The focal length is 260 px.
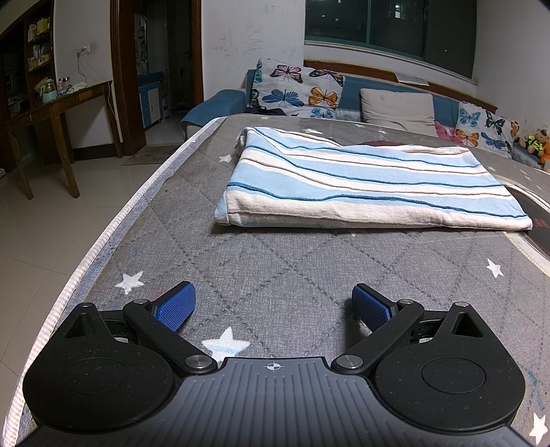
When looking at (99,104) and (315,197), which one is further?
(99,104)

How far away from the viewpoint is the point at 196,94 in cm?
186.8

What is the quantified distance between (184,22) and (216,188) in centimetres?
382.3

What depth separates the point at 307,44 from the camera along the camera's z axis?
196.3cm

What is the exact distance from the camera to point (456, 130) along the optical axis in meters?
1.575

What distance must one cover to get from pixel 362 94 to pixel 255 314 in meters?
1.896

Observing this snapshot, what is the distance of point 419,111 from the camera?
154.2cm

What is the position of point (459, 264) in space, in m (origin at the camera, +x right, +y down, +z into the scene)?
(0.164, 0.033, 0.183)

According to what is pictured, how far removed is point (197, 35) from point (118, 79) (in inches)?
33.63

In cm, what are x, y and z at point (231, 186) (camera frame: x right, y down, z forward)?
(-3.5, -3.4, 21.1)

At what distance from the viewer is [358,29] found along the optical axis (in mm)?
1951

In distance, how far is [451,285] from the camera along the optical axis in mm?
165

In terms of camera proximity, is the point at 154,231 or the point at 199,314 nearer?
the point at 199,314

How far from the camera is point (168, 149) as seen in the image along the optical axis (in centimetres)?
225.3

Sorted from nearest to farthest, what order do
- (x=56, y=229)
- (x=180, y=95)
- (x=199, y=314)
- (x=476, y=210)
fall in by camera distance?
1. (x=199, y=314)
2. (x=476, y=210)
3. (x=56, y=229)
4. (x=180, y=95)

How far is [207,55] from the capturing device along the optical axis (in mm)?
1662

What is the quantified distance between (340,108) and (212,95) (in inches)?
40.77

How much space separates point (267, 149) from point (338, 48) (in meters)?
2.413

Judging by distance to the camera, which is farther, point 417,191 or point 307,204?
point 417,191

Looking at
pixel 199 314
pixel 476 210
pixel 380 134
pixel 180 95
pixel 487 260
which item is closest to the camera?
pixel 199 314

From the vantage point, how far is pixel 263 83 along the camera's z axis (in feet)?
5.093

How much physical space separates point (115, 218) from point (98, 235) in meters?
1.395

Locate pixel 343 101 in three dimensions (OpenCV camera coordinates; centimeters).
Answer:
(51.0, -91.5, 166.6)
